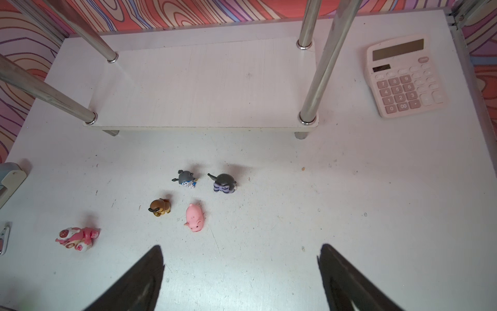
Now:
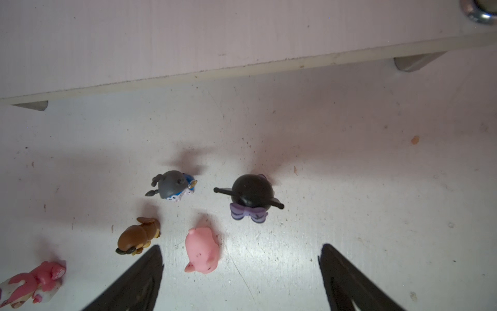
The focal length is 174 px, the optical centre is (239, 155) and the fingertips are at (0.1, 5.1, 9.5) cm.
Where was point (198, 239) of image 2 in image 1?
[193, 208]
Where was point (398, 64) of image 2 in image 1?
[296, 135]
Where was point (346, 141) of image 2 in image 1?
[273, 166]
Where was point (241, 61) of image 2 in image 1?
[226, 125]
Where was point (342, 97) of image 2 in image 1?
[273, 146]
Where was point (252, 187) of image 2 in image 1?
[226, 177]
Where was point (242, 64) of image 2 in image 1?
[226, 126]
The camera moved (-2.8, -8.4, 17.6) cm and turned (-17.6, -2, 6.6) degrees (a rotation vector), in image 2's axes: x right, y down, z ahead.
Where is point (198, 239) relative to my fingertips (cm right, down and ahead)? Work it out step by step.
Same point in image 1: (193, 208)
Lens distortion: small
Corrected for the turn = (193, 208) rotated by (17.6, 2, -6.6) degrees = (205, 157)
Parallax in y = 157 - 239 = -82 px
Pixels from centre = 157 - 155 = 2 px
Depth = (focal length * move down - pixels from centre * move ahead) / parallax = (174 * (-8.4) - 2 * 17.6) / (-82) = (-1461.6 - 35.2) / (-82) = -1496.8 / (-82) = 18.3 cm
Right of the camera ≈ -4.4 cm
Down from the camera ≈ 8.2 cm
From the fingertips = (right, down, depth) - fingertips = (-4.4, 8.2, 18.3) - (0.1, 5.1, 9.5) = (-4.5, 3.1, 8.8) cm
Between the fingers? no
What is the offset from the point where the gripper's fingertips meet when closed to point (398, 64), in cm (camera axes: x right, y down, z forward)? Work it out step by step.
Same point in image 1: (296, 135)
Lens distortion: small
Corrected for the turn = (296, 135) rotated by (17.6, 2, -6.6) degrees = (302, 69)
Parallax in x = 302 - 398 = -96 px
Pixels from centre = 302 - 239 = 63 px
Depth = (focal length * move right - pixels from centre * move ahead) / parallax = (174 * (-2.8) - 63 * 17.6) / (-96) = (-487.2 - 1108.8) / (-96) = -1596 / (-96) = 16.6 cm
Right of the camera ≈ 15.2 cm
Down from the camera ≈ -8.1 cm
From the fingertips = (right, down, depth) - fingertips = (15.2, -8.1, 16.6) - (0.1, 5.1, 9.5) = (15.1, -13.2, 7.1) cm
Between the fingers? no
